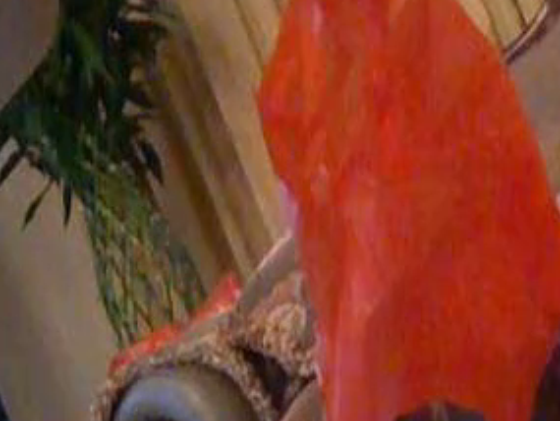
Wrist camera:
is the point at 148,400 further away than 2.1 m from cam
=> No
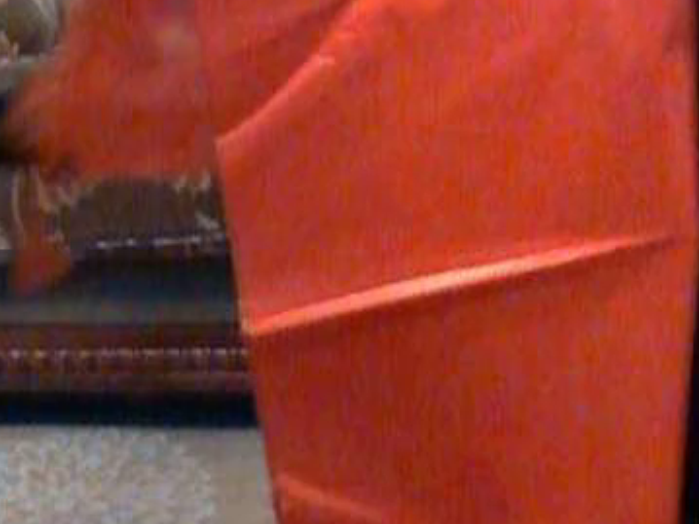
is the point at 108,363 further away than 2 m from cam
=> No
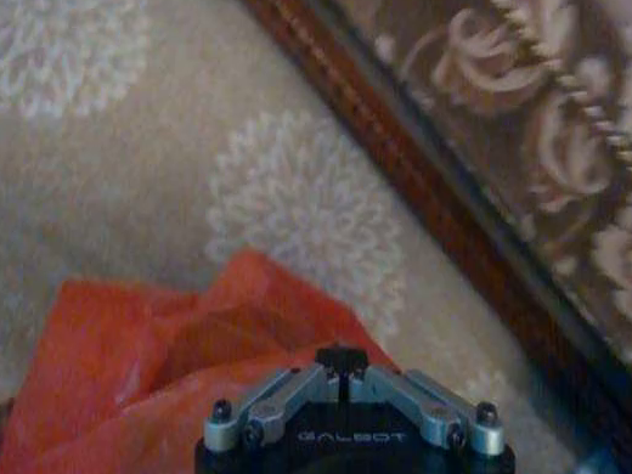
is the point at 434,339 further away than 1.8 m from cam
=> No
